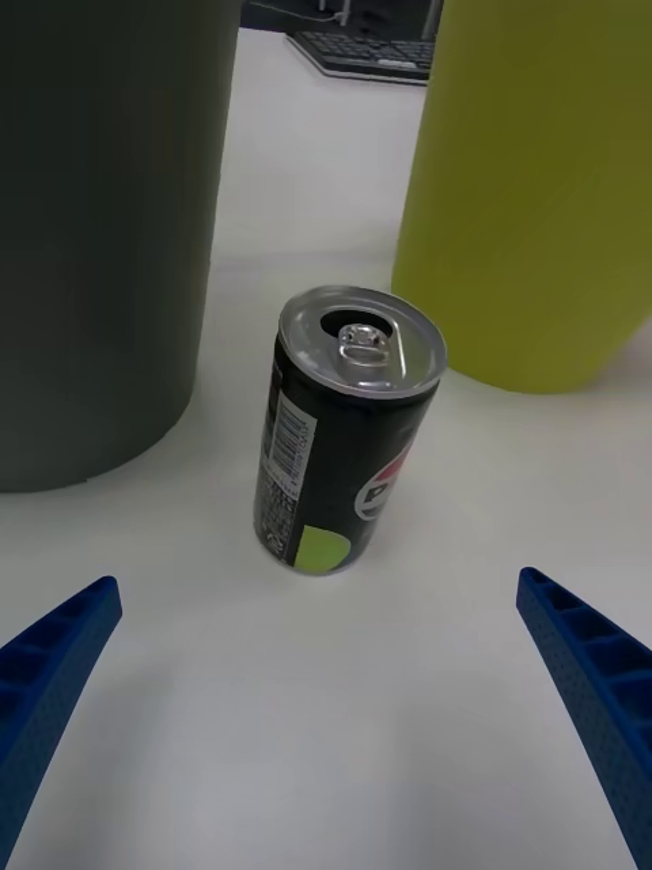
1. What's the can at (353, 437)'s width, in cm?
4.9 centimetres
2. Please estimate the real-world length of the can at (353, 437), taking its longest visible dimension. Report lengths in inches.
4.4 inches
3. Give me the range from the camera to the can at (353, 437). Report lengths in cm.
15.6 centimetres
